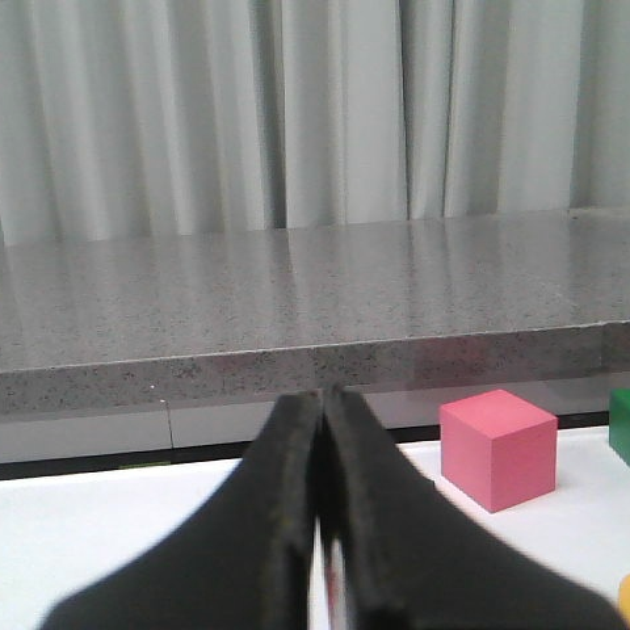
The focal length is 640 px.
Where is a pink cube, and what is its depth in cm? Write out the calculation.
Location: (496, 436)
Opposite edges: (498, 390), (498, 509)
Size in the image = 509 − 390 = 119 px
True size ≈ 9.1 cm
Distance = focal length × true size ÷ size in the image = 640 × 9.1 ÷ 119 = 48.9 cm
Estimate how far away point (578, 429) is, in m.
0.558
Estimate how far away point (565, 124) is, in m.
1.139
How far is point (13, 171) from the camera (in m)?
1.109
